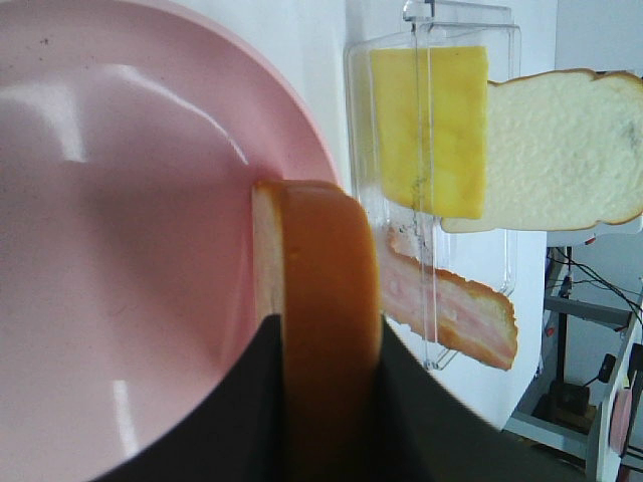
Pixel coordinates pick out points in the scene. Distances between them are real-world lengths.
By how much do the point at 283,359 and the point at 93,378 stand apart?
0.11 metres

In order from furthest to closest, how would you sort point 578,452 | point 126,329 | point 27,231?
point 578,452, point 126,329, point 27,231

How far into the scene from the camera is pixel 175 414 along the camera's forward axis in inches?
7.77

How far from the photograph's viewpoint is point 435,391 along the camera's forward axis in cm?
8.3

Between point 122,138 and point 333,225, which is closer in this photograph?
point 333,225

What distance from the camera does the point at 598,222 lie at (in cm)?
31.7

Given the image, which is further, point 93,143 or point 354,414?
point 93,143

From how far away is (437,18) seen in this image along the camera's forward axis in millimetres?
244

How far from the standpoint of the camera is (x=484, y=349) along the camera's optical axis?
24.9cm

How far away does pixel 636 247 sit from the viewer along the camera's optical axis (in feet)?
10.57

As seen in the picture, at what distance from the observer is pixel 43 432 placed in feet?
0.52

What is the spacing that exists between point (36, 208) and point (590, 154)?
0.984 ft

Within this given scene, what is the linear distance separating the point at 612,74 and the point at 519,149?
65 mm

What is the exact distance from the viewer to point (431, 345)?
0.904 feet

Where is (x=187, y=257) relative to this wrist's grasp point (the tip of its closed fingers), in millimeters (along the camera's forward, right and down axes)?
(71, -51, -17)

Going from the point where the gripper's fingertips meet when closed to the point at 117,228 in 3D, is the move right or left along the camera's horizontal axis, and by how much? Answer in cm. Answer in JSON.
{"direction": "left", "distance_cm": 6.8}

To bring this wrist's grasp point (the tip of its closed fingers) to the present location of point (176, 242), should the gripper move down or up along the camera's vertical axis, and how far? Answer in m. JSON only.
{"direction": "up", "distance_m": 0.023}

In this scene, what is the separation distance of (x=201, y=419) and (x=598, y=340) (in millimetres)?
4309

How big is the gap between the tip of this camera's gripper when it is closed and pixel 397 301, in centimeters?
17.4

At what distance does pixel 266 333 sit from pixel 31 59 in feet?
0.33

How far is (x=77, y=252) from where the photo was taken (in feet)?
0.52

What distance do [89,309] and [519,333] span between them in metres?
0.53

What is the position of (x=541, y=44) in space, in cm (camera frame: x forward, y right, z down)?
(52.4, 23.2, -18.3)

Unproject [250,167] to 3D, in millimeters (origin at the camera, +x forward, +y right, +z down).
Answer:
(205, -29, -21)

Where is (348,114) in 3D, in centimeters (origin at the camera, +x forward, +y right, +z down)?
(27.2, 1.6, -5.7)

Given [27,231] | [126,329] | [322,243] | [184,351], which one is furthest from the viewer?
[184,351]

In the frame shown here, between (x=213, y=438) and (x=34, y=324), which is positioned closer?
(x=213, y=438)
